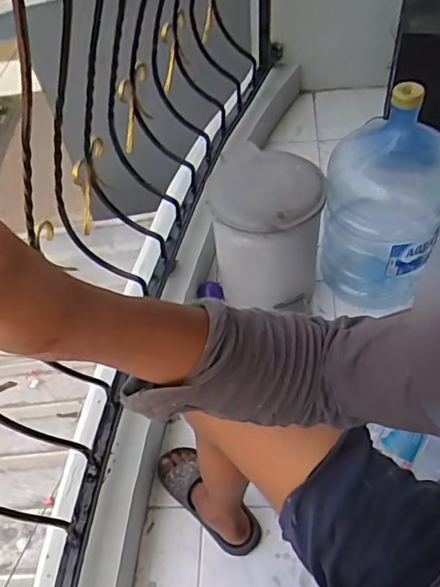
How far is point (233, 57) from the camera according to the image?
5.794ft

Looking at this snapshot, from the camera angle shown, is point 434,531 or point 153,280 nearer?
point 434,531

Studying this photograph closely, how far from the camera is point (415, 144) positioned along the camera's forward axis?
114.3cm

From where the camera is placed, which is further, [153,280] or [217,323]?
[153,280]

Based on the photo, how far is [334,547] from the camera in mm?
532

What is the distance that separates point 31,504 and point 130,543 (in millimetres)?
1393

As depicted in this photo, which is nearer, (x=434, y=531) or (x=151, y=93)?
(x=434, y=531)

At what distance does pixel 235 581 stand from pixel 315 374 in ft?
2.247

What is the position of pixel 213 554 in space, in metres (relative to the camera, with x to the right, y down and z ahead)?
(-0.012, 0.505, 0.967)

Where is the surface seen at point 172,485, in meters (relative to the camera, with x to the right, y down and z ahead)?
(-0.095, 0.389, 1.028)

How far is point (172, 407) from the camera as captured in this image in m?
0.353

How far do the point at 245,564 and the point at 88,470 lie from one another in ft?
1.121

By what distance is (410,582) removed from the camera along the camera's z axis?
48.1 centimetres

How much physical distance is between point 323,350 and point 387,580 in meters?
0.257

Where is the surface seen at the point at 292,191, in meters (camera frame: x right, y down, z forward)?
(0.154, -0.206, 1.159)

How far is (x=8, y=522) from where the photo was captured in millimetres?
2133

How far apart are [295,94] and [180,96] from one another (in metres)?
0.477

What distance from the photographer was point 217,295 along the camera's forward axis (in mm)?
1350

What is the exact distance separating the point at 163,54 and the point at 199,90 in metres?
0.165

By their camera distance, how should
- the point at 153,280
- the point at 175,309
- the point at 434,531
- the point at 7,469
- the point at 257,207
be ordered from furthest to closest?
1. the point at 7,469
2. the point at 153,280
3. the point at 257,207
4. the point at 434,531
5. the point at 175,309

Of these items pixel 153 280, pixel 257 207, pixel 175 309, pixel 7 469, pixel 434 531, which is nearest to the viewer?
pixel 175 309

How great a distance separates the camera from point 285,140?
1838 mm

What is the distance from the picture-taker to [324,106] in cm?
191.0
